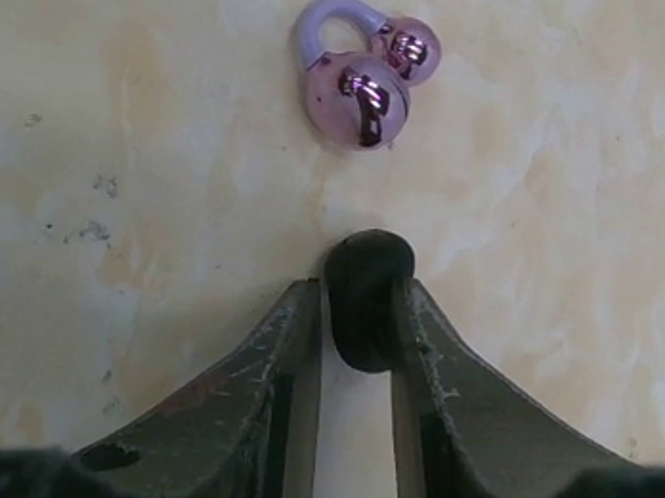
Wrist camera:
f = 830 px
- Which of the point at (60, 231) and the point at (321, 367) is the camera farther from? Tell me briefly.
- The point at (321, 367), it's more distant.
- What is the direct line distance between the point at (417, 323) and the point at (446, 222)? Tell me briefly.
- ~57mm
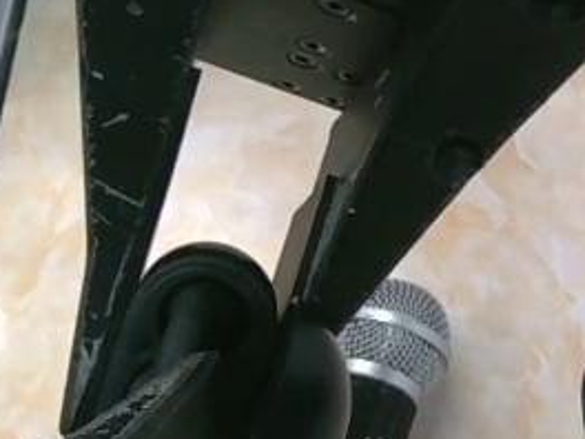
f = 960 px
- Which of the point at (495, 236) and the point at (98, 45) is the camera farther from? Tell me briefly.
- The point at (495, 236), it's more distant.
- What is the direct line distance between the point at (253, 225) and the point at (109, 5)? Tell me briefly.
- ~319mm
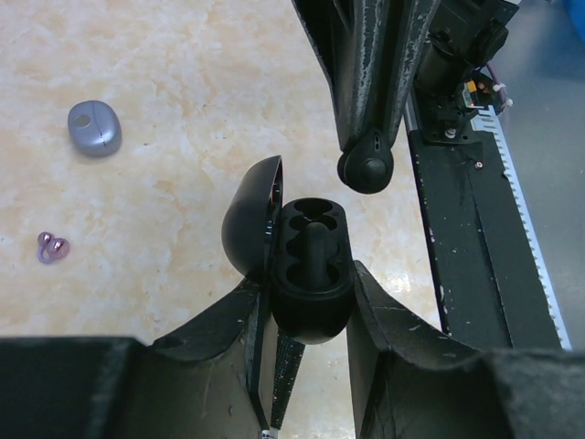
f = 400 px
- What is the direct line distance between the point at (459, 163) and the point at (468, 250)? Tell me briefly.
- ~115mm
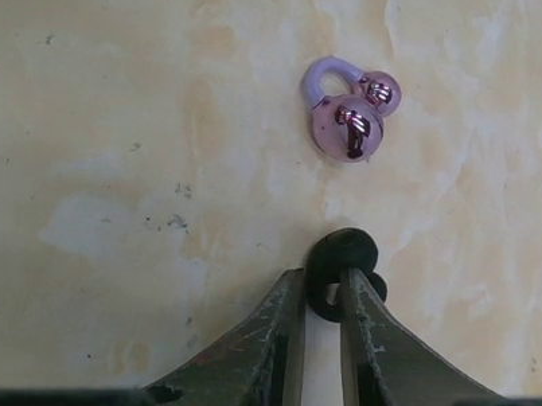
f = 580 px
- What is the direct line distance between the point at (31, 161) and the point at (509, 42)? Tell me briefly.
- ~168mm
